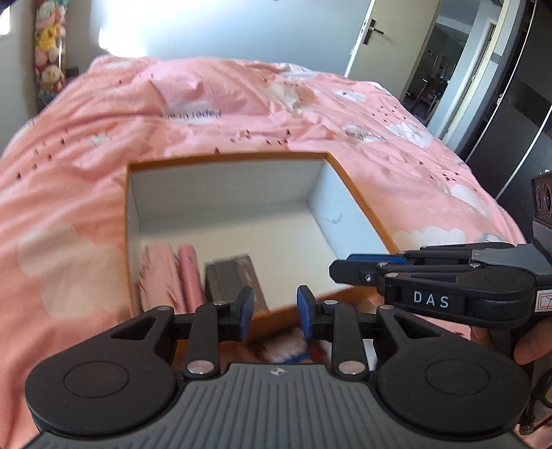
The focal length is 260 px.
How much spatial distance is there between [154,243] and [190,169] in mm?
103

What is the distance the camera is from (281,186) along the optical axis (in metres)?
0.360

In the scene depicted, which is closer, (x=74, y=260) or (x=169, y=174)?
(x=74, y=260)

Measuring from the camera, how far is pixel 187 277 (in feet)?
0.745

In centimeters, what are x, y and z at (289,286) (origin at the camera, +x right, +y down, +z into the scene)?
(1.2, 7.5, 31.8)

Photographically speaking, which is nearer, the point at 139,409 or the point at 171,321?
the point at 139,409

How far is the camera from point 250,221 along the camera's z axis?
1.198 feet

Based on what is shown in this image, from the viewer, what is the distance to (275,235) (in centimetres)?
36.4

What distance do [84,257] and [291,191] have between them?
286mm

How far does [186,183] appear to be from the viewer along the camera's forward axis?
310mm

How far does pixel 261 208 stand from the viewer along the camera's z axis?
0.380 metres

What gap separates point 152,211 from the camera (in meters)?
0.312

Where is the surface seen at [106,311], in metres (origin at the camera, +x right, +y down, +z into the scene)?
(-0.155, 0.076, 0.181)

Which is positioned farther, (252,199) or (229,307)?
(252,199)

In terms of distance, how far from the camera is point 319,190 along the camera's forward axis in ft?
1.202

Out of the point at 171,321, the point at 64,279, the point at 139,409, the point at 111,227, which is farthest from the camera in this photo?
the point at 111,227

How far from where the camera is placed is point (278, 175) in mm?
345

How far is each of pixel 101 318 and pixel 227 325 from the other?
0.162 meters

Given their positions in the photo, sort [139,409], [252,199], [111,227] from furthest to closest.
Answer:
[252,199], [111,227], [139,409]

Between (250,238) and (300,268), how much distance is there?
80mm

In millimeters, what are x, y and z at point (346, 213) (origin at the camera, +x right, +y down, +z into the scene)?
(88, -18, 329)

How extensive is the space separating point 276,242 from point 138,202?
19.5 cm

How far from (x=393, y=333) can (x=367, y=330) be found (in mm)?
18
